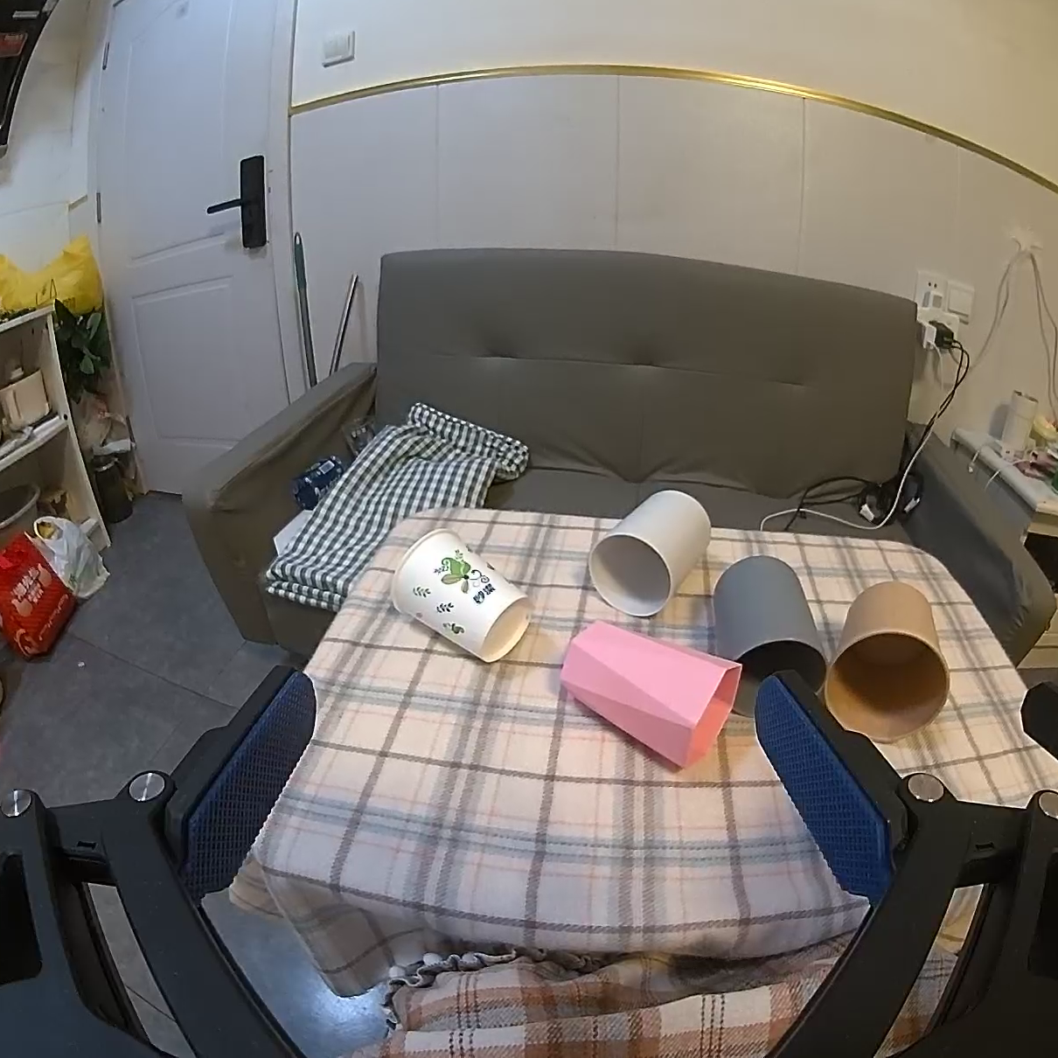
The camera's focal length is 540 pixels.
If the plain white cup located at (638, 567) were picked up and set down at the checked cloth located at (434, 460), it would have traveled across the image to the left.
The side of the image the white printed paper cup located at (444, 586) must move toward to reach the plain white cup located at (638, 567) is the right.
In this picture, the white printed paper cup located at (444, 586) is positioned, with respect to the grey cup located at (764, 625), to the left.
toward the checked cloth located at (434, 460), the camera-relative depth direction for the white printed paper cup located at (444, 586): farther
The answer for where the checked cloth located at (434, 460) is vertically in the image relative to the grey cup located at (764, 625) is up.
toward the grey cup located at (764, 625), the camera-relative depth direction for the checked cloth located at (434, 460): closer
